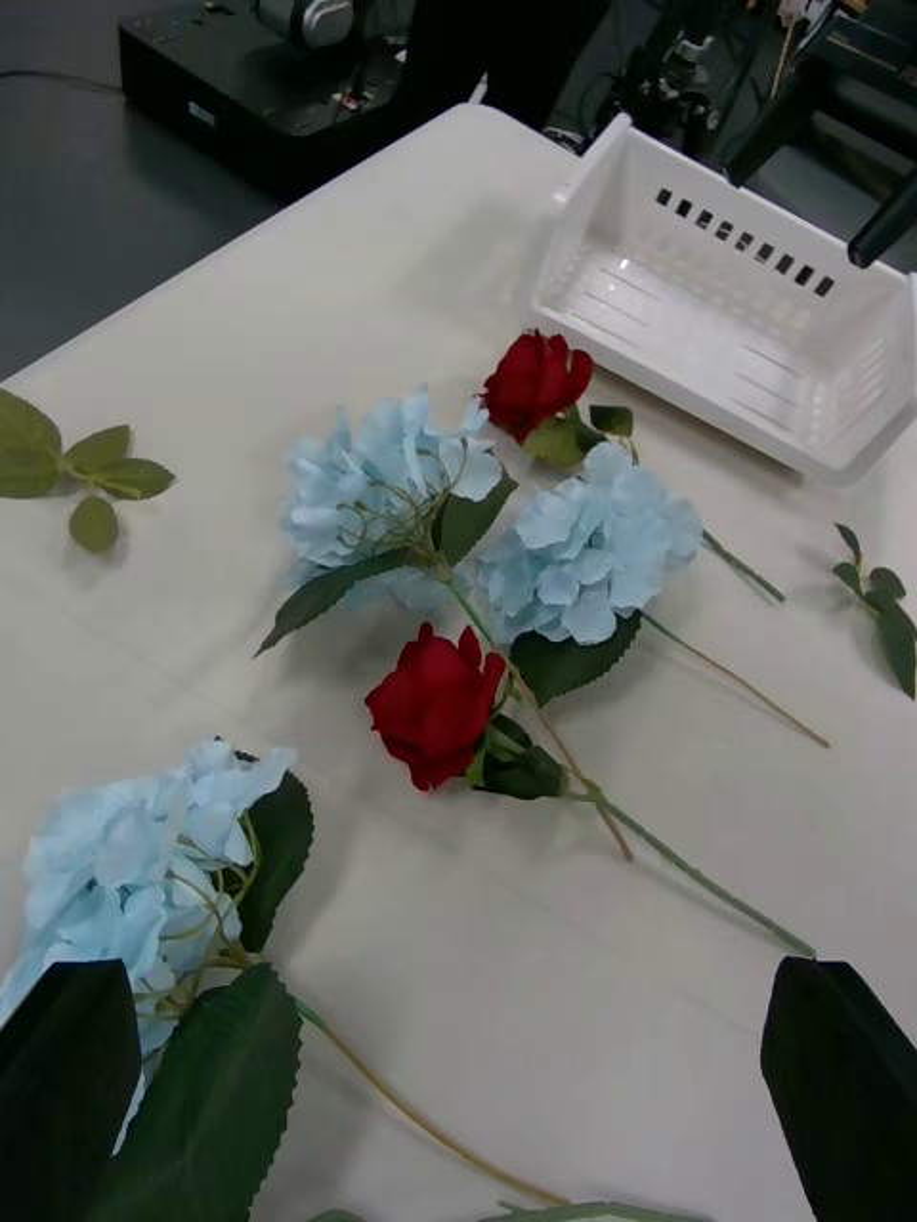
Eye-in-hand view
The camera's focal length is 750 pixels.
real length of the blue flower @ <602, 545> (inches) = 5.9
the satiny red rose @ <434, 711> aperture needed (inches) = 2.3
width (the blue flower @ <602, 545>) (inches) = 3.7
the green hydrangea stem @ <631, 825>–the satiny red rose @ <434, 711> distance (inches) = 6.1
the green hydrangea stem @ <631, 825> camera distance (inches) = 18.2
